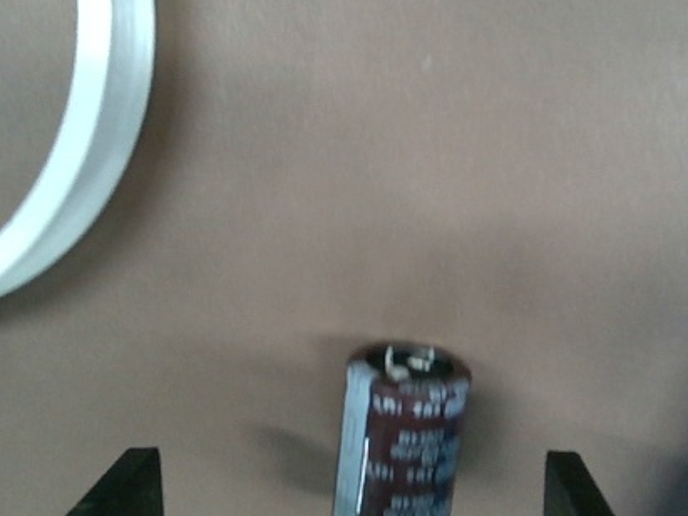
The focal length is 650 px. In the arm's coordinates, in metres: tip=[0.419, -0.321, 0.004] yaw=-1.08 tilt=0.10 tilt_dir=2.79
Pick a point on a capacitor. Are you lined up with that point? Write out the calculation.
Capacitor: at (404, 454)
Where the gripper would land: (352, 485)
Gap right in the picture ≈ 0.014 m
Gap up in the picture ≈ 0.016 m
Picture right, in the arm's axes = (cos(yaw), sin(yaw)) = (cos(-1.08), sin(-1.08)) = (0.471, -0.882)
Picture up, in the arm's axes = (-sin(yaw), cos(yaw)) = (0.882, 0.471)
Move = gap right × picture right + gap up × picture up = 0.014 × (0.471, -0.882) + 0.016 × (0.882, 0.471) = (0.021, -0.005) m
Goal = tip + move = (0.419, -0.321) + (0.021, -0.005) = (0.440, -0.326) m
Distance to move = √(0.021² + (-0.005)²) = 0.022 m
Lined up (within 0.02 m)? 0.022 ≥ 0.02, so no
